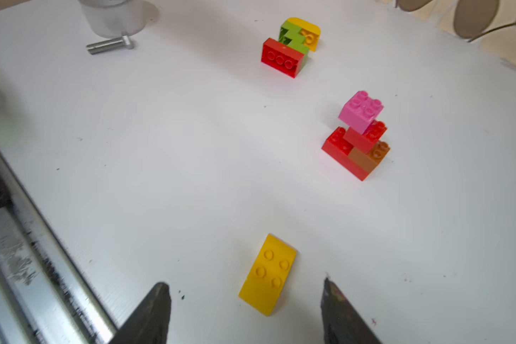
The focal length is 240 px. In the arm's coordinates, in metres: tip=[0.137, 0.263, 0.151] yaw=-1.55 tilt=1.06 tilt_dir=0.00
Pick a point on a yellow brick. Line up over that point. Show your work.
Yellow brick: pixel (267, 275)
Going straight down, the gripper lands at: (235, 321)
Error right in the image ≈ 0.029 m
Error up in the image ≈ 0.034 m
Image right, in the arm's axes = (cos(yaw), sin(yaw)) = (cos(-1.55), sin(-1.55)) = (0.021, -1.000)
Image up, in the arm's axes = (-sin(yaw), cos(yaw)) = (1.000, 0.021)
Move = error right * image right + error up * image up = 0.029 * (0.021, -1.000) + 0.034 * (1.000, 0.021) = (0.035, -0.028) m
Goal = tip + move = (0.137, 0.263) + (0.035, -0.028) = (0.172, 0.235) m
Length of the move = sqrt(0.035^2 + (-0.028)^2) = 0.045 m
Lined up to begin with (within 0.02 m)? 0.045 >= 0.02, so no
